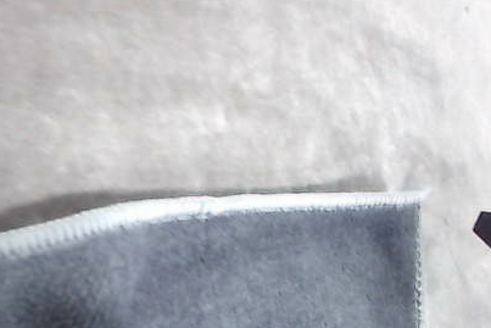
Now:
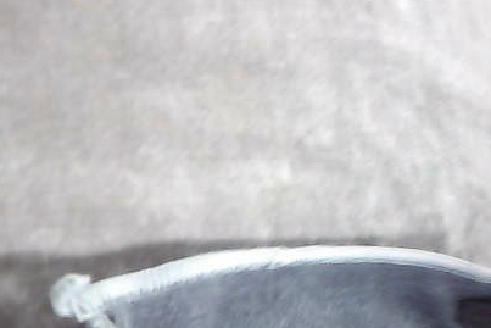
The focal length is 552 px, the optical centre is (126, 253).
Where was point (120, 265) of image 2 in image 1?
[34, 216]
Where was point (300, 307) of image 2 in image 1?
[233, 259]
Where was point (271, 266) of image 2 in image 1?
[202, 215]
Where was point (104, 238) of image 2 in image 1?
[17, 186]
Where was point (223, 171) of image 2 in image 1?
[152, 116]
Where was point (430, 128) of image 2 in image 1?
[371, 77]
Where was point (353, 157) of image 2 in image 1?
[292, 105]
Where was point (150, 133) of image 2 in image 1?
[69, 73]
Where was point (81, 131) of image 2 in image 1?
out of view
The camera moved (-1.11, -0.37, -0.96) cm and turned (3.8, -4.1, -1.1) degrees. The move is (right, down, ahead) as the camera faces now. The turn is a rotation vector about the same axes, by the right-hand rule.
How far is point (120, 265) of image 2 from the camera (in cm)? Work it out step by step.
Same point in image 1: (34, 216)
Lens distortion: small
Corrected for the turn = (34, 216) rotated by (-3.8, 4.1, 1.1) degrees = (75, 251)
Shift in x = 75 - 120 = -45 px
Pixels from centre = 75 - 126 = -51 px
Depth = (focal length * move right - pixels from centre * move ahead) / shift = (552 * (-1.11) - (-51) * (-0.96)) / (-45) = (-612.72 - 48.96) / (-45) = -661.68 / (-45) = 14.7 cm
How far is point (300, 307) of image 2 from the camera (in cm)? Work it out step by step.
Same point in image 1: (233, 259)
Lens distortion: small
Corrected for the turn = (233, 259) rotated by (-3.8, 4.1, 1.1) degrees = (275, 299)
Shift in x = 275 - 300 = -25 px
Pixels from centre = 275 - 126 = 149 px
Depth = (focal length * move right - pixels from centre * move ahead) / shift = (552 * (-1.11) - 149 * (-0.96)) / (-25) = (-612.72 - (-143.04)) / (-25) = -469.68 / (-25) = 18.8 cm
